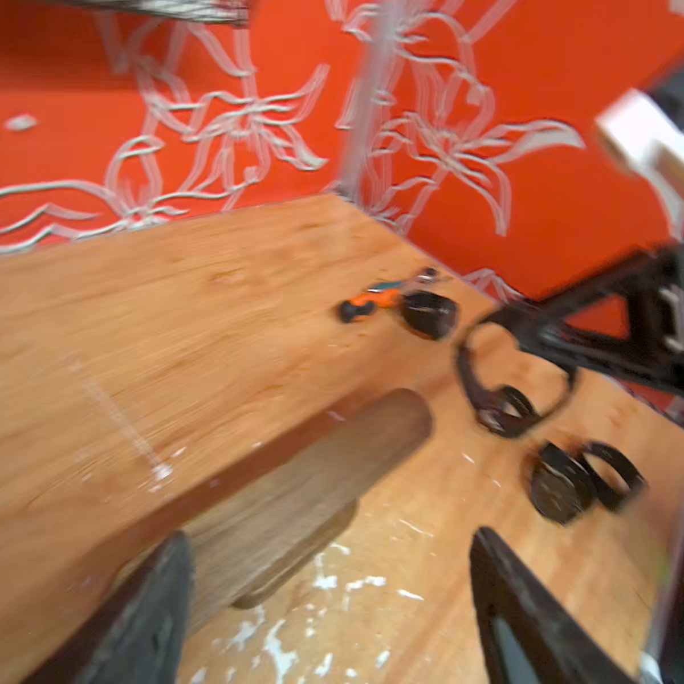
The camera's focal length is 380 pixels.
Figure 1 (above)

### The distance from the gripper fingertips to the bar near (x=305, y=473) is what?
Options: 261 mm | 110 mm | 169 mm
169 mm

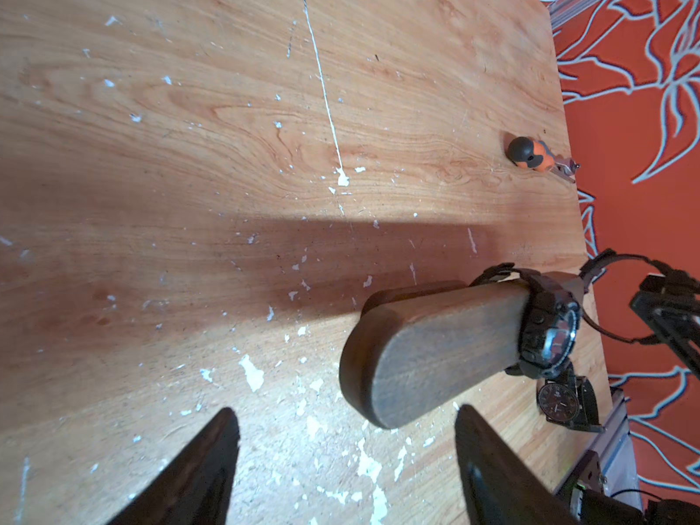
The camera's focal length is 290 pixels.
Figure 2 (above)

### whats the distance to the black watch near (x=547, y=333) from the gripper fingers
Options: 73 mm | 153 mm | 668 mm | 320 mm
153 mm

